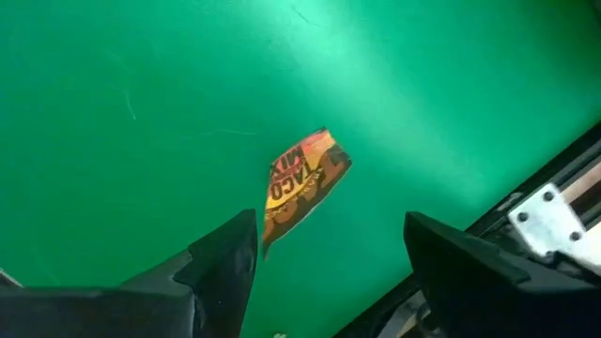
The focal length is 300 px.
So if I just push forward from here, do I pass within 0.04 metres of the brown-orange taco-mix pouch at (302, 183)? Yes.
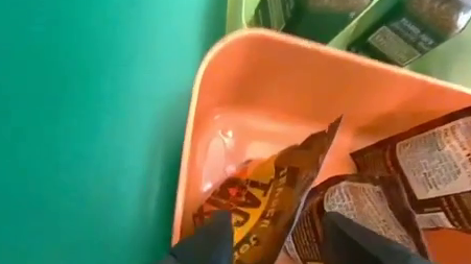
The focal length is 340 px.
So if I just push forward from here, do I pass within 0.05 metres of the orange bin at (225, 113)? Yes.
